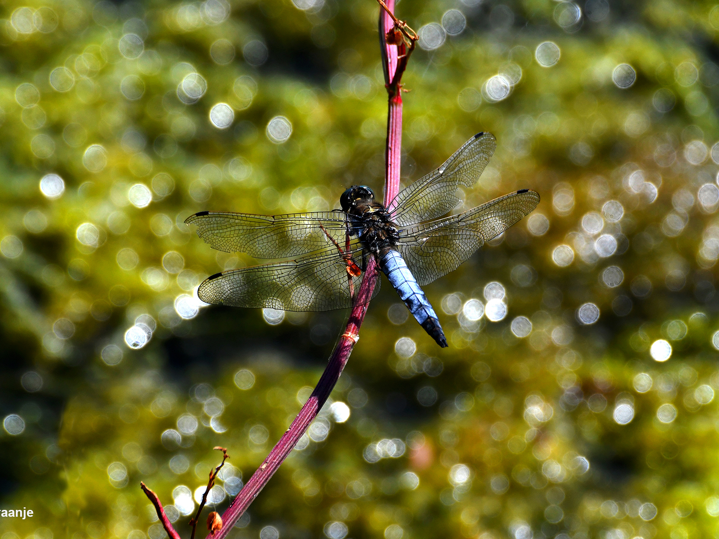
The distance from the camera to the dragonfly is 164 mm.
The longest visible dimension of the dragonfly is 72 mm.
